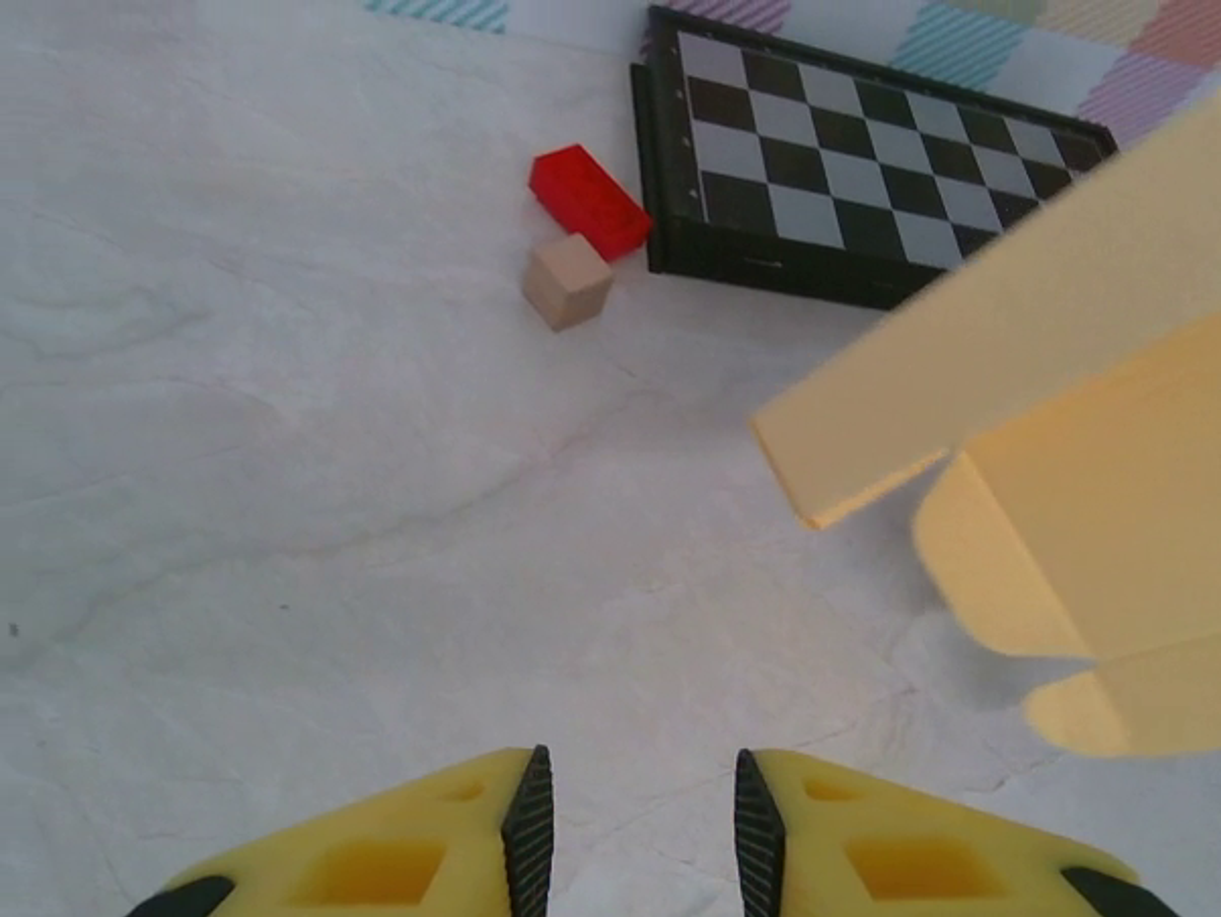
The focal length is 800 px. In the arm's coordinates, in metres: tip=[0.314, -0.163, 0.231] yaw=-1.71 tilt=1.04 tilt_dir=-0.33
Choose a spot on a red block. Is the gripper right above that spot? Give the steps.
Red block: at (593, 207)
Where the gripper would land: (441, 914)
Gap right in the image ≈ 0.033 m
Gap up in the image ≈ 0.324 m
Image right, in the arm's axes = (cos(yaw), sin(yaw)) = (cos(-1.71), sin(-1.71)) = (-0.139, -0.990)
Image up, in the arm's axes = (-sin(yaw), cos(yaw)) = (0.990, -0.139)
Move = gap right * image right + gap up * image up = 0.033 * (-0.139, -0.990) + 0.324 * (0.990, -0.139) = (0.316, -0.078) m
Goal = tip + move = (0.314, -0.163) + (0.316, -0.078) = (0.630, -0.241) m
Distance to move = sqrt(0.316^2 + (-0.078)^2) = 0.325 m
Lined up (within 0.02 m)? 0.325 >= 0.02, so no
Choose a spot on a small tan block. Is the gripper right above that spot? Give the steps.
Small tan block: at (570, 278)
Where the gripper would land: (441, 914)
Gap right in the image ≈ 0.023 m
Gap up in the image ≈ 0.263 m
Image right, in the arm's axes = (cos(yaw), sin(yaw)) = (cos(-1.71), sin(-1.71)) = (-0.139, -0.990)
Image up, in the arm's axes = (-sin(yaw), cos(yaw)) = (0.990, -0.139)
Move = gap right * image right + gap up * image up = 0.023 * (-0.139, -0.990) + 0.263 * (0.990, -0.139) = (0.257, -0.059) m
Goal = tip + move = (0.314, -0.163) + (0.257, -0.059) = (0.571, -0.222) m
Distance to move = sqrt(0.257^2 + (-0.059)^2) = 0.264 m
Lined up (within 0.02 m)? 0.264 >= 0.02, so no
